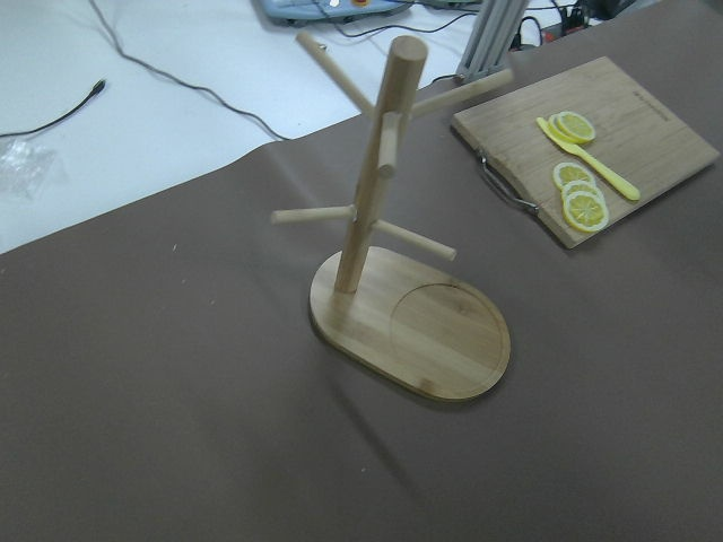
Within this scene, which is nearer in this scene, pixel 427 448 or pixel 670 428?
pixel 427 448

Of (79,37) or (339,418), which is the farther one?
(79,37)

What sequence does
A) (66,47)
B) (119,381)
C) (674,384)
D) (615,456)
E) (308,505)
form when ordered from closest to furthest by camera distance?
(308,505), (119,381), (615,456), (674,384), (66,47)

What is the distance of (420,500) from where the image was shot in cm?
46.2

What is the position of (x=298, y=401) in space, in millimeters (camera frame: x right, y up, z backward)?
(-59, -120, -492)

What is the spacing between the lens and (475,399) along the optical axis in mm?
520

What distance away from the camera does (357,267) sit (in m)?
0.509

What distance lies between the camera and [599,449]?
0.513 metres

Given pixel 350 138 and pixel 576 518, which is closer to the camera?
pixel 576 518

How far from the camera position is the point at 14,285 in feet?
1.672

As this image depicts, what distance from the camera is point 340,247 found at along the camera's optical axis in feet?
1.939

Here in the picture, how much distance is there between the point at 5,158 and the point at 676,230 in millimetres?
906

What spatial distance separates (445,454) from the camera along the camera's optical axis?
1.596ft

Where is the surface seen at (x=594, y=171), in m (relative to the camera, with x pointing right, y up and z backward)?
(0.308, 0.135, -0.693)

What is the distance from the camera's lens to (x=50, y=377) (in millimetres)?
469

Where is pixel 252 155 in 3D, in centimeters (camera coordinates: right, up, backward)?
(-13.3, 14.4, -64.1)

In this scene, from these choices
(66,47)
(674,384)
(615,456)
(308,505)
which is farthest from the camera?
(66,47)

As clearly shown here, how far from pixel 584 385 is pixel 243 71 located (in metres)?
0.707

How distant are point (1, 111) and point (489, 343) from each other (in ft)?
2.476

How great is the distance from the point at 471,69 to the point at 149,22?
0.567 meters

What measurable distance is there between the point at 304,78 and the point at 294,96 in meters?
0.050

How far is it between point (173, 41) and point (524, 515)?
877 millimetres

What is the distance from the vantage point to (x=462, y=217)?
2.107 feet
